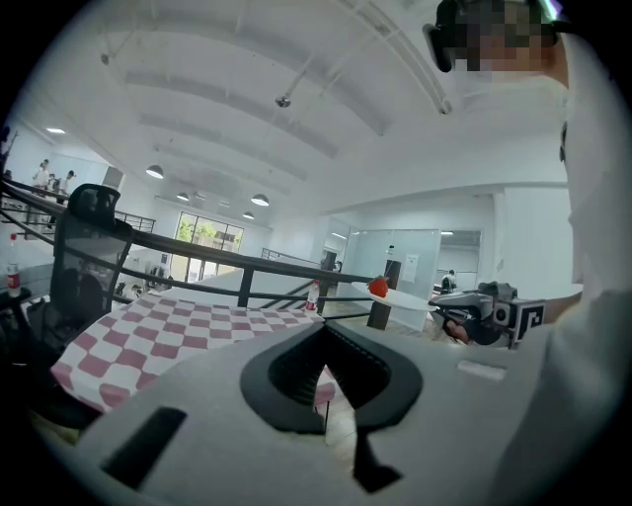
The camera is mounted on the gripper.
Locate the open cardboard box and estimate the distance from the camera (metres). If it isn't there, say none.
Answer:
none
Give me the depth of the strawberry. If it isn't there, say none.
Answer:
0.23 metres.
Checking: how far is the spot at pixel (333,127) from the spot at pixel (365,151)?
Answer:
0.91 metres.
